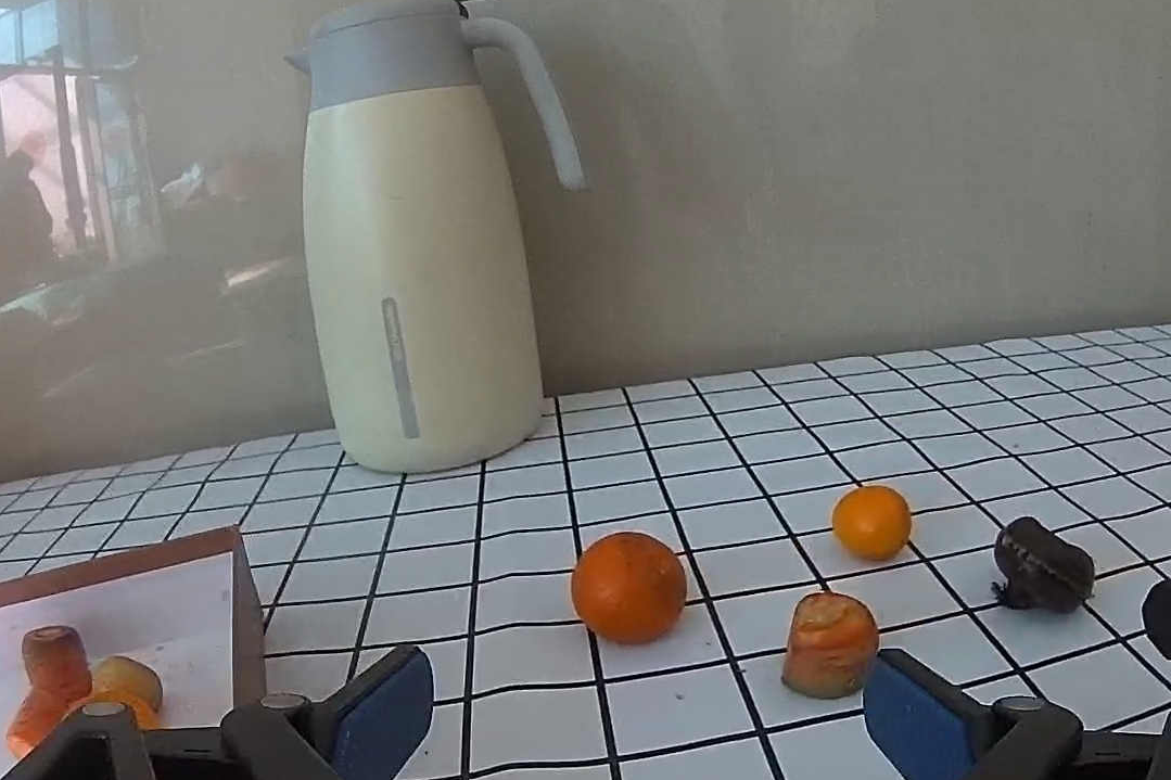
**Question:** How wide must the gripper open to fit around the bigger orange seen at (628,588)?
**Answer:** 4.2 centimetres

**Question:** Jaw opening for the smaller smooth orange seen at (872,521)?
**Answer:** 3.2 centimetres

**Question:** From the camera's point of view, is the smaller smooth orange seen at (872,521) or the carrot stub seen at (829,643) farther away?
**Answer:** the smaller smooth orange

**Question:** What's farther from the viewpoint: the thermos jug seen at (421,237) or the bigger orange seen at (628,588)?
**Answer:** the thermos jug

